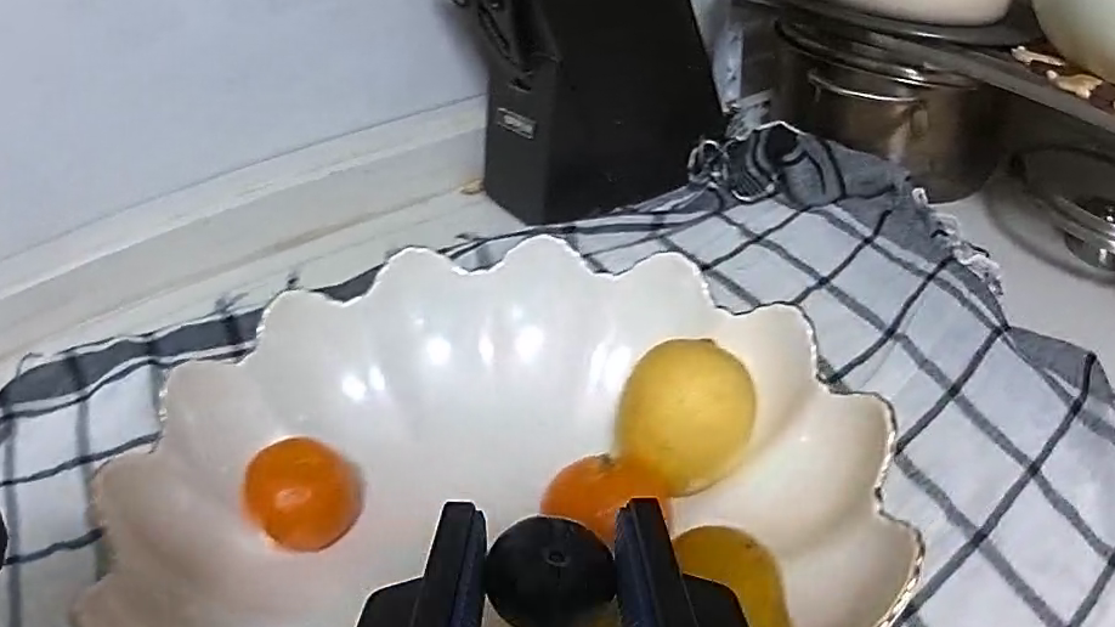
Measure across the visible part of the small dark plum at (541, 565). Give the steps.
True span ≈ 1.9 cm
Endpoints: (514, 524), (579, 620)
Span in the image = √((579 - 514)² + (620 - 524)²) = 116 px
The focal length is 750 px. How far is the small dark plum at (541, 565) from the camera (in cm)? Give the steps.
Distance from the camera = focal length × true span / span in the image = 750 × 1.9 / 116 = 12.3 cm
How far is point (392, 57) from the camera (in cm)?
49.5
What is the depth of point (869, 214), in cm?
46.4
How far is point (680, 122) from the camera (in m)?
0.498
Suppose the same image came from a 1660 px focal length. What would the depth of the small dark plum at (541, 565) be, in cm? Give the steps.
Distance from the camera = focal length × true span / span in the image = 1660 × 1.9 / 116 = 27.2 cm
